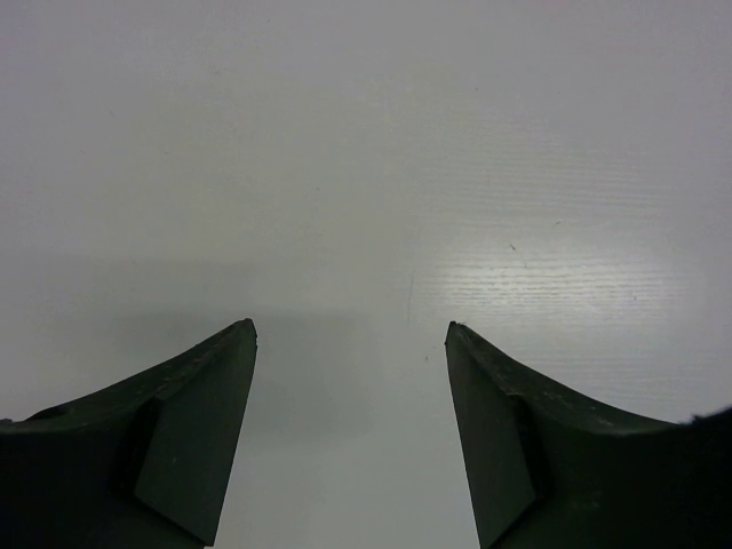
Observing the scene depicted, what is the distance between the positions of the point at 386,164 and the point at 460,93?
0.069m

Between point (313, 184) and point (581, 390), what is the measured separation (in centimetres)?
22.3

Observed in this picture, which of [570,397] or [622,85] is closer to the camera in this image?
[570,397]

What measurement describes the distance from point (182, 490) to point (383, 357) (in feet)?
0.683

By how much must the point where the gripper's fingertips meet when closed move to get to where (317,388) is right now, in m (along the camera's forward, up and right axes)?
(0.145, -0.056, -0.028)

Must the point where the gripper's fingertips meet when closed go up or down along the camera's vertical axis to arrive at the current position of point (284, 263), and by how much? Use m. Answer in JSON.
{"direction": "up", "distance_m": 0.026}

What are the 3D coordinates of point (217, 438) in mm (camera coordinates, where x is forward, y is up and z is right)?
(114, -42, -39)

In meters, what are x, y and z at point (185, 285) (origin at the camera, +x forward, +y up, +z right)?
(0.297, -0.007, -0.123)

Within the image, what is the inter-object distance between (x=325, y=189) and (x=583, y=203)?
172 mm

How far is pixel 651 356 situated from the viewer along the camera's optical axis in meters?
0.293

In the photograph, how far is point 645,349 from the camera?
0.293 metres

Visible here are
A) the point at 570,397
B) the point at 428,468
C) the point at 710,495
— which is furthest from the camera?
the point at 428,468

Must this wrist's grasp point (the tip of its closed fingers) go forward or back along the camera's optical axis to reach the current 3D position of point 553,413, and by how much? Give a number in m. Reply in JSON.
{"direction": "back", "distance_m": 0.075}

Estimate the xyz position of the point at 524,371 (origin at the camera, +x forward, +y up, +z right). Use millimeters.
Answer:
(99, -21, 34)

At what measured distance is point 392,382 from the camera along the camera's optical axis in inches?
11.58

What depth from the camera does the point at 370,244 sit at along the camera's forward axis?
0.297m

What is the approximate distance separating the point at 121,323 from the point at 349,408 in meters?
0.162

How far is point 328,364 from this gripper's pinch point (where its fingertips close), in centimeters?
15.2

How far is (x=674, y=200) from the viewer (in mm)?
296

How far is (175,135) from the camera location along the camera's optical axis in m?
0.301

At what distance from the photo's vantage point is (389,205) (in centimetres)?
29.8

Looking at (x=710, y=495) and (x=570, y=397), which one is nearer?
(x=710, y=495)

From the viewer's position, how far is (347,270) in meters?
0.297

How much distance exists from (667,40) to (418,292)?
239 millimetres

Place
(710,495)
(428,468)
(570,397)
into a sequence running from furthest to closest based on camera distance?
(428,468), (570,397), (710,495)

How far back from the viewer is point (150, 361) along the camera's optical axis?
29.6 centimetres

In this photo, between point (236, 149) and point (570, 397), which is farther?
point (236, 149)
